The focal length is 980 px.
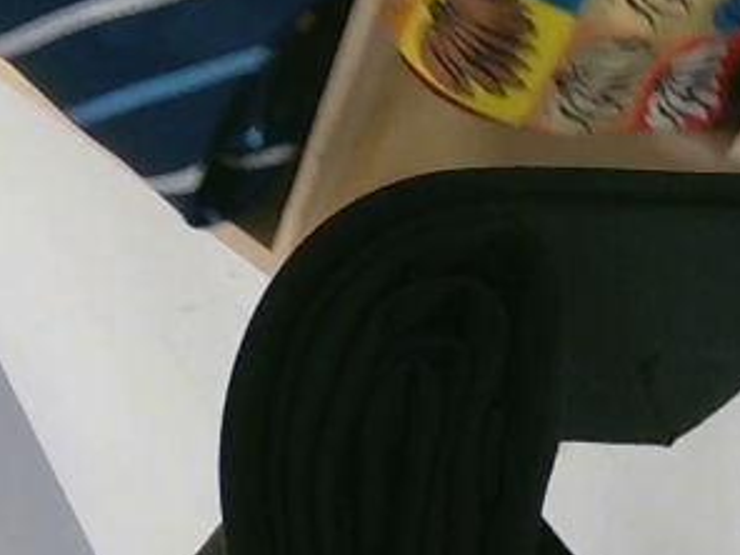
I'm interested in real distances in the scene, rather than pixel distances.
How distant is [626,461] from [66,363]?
0.230 m

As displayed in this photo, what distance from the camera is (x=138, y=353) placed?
14.43 inches

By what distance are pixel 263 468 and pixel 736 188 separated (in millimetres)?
101

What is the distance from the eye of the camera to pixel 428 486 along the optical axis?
4.15 inches

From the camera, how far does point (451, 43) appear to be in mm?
150

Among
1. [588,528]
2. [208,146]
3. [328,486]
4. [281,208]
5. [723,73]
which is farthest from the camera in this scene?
[588,528]

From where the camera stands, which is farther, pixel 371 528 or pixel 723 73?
pixel 723 73

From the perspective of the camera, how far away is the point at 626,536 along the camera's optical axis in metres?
0.285

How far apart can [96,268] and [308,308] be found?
26.9cm

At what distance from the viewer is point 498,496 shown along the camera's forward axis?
108mm

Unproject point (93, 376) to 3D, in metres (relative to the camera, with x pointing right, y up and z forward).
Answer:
(-0.109, -0.040, 0.389)

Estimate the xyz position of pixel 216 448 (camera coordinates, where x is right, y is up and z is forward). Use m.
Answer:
(-0.058, -0.065, 0.367)

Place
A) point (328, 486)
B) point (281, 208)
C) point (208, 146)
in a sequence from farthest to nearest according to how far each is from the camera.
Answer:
point (281, 208) > point (208, 146) > point (328, 486)

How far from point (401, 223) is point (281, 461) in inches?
1.15

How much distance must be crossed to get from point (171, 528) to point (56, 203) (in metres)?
0.145

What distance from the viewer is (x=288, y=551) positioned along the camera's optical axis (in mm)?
100

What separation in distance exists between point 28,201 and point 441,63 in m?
0.250

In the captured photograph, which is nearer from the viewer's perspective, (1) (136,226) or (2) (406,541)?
(2) (406,541)

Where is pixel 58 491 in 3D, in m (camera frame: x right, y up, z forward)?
(-0.149, -0.103, 0.464)

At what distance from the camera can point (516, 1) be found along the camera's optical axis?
0.142 meters

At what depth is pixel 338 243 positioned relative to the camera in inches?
4.27

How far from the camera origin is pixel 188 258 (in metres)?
0.331
